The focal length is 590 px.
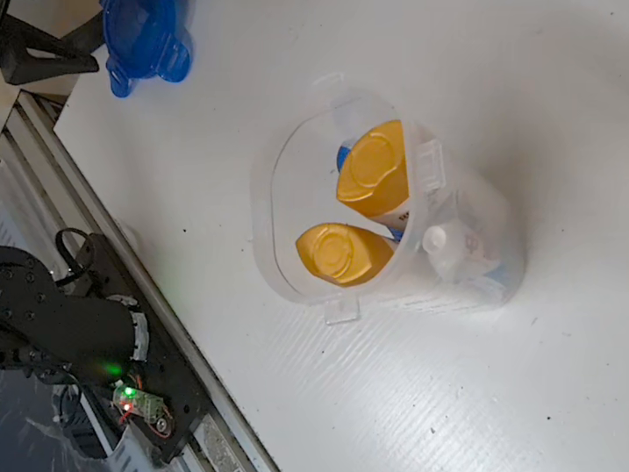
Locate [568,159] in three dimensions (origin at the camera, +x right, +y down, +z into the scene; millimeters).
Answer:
(133, -36, 302)

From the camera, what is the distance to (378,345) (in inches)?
13.79

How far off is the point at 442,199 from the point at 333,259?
1.89 inches

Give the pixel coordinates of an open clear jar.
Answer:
[379,224]

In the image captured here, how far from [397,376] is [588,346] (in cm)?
10.8

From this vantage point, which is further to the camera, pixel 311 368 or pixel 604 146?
pixel 311 368

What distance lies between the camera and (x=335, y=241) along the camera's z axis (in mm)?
239

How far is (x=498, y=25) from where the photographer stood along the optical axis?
13.35 inches

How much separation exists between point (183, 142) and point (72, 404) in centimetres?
22.8

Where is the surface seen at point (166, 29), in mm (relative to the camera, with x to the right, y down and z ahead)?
(-116, -152, 506)

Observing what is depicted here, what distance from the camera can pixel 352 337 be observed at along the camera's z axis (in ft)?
1.188

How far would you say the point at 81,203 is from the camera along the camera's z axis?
0.560 metres

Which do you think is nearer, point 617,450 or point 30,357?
point 617,450

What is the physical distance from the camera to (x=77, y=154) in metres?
0.567

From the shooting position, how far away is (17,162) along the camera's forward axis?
634mm

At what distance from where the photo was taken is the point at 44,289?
414mm

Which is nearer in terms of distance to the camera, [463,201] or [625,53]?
[463,201]

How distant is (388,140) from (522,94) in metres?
0.132
